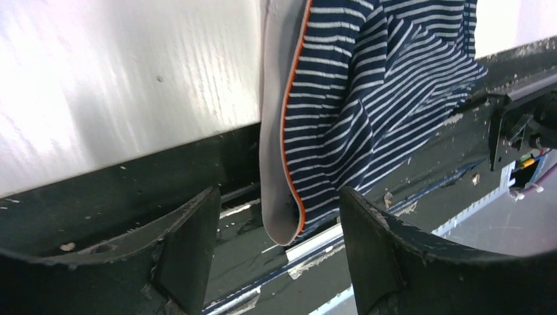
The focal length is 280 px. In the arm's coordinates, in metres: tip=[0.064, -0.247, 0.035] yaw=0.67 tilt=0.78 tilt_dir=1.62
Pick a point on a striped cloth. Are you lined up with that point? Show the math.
Striped cloth: pixel (385, 71)
Spot straight below the gripper: (257, 179)
Gap right in the picture ~ 0.069 m
Gap up in the picture ~ 0.061 m
Picture right, in the arm's axes = (cos(yaw), sin(yaw)) = (cos(0.67), sin(0.67)) = (0.784, 0.621)
Picture up, in the arm's axes = (-sin(yaw), cos(yaw)) = (-0.621, 0.784)
Move = gap right * picture right + gap up * picture up = 0.069 * (0.784, 0.621) + 0.061 * (-0.621, 0.784) = (0.016, 0.091) m
New position = tip + move = (0.064, -0.247) + (0.016, 0.091) = (0.080, -0.156) m
Length of the move = sqrt(0.016**2 + 0.091**2) = 0.092 m
Lined up (within 0.02 m)? 0.092 >= 0.02, so no
